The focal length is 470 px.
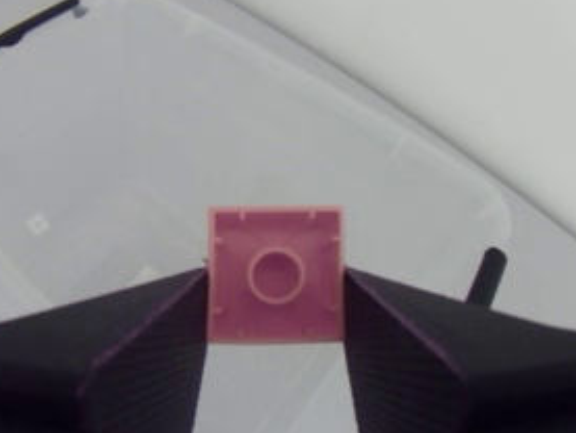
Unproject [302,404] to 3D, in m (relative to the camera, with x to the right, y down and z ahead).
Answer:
(0.010, 0.135, 0.320)

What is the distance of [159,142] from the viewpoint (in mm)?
345

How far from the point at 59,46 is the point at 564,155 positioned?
46.7cm

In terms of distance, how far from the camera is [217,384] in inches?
12.49

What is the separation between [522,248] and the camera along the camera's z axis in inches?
17.26

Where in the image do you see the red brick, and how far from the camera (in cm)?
(275, 277), 10.2 cm

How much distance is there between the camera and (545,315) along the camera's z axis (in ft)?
1.302

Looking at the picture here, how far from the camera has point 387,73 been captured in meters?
0.515

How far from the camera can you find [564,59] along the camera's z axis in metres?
0.372

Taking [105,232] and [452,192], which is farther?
[105,232]

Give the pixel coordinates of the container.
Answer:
(258,53)

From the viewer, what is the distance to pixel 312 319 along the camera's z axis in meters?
0.102

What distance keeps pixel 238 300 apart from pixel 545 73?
41.9 cm

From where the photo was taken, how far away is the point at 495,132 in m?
0.470

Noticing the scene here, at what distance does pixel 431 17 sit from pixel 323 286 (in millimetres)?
423

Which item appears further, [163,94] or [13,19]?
[13,19]

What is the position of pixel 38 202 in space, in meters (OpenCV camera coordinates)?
(-0.188, -0.006, 0.324)

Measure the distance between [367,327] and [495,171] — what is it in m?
0.472

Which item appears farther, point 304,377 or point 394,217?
point 304,377
